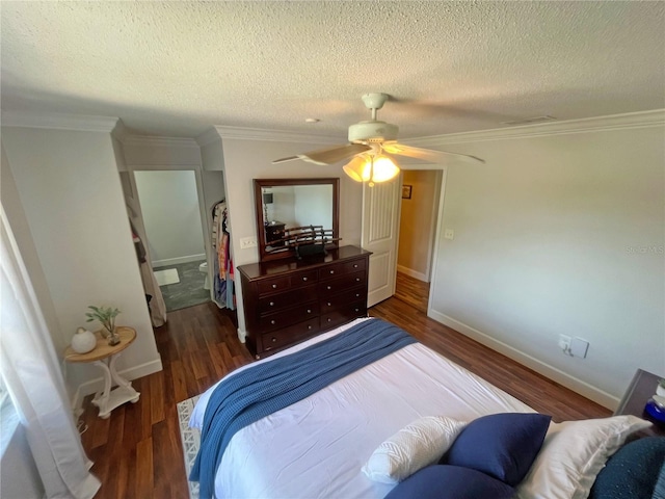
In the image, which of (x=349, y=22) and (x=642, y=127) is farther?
(x=642, y=127)

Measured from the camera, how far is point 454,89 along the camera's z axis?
133 cm

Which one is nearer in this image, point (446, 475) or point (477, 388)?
point (446, 475)

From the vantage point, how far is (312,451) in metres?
1.26

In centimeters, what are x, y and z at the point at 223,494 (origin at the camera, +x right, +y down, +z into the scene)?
(-52, 116, 129)

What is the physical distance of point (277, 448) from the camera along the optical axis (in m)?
1.26

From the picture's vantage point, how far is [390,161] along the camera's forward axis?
1545mm

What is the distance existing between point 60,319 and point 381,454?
8.54 ft

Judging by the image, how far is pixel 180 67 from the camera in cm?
104

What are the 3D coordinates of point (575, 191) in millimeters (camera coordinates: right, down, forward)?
(2008, -477, 2242)

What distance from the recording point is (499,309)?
291 cm

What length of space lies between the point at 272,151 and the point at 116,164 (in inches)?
52.2

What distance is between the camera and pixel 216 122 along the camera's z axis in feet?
7.27

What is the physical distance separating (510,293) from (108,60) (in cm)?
341

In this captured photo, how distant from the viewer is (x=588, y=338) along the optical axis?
233 centimetres

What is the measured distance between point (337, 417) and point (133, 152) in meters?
3.32

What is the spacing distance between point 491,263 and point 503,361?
102 cm

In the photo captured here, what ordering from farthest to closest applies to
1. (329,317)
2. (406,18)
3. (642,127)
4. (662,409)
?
(329,317) > (642,127) > (662,409) > (406,18)

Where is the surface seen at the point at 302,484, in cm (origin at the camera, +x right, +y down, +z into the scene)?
(-12, 97, 112)

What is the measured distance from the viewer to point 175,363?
9.18 feet

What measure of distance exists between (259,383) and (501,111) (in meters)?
2.32

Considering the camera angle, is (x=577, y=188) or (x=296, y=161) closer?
(x=577, y=188)

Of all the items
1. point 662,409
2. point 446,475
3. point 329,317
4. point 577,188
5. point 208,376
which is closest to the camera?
point 446,475
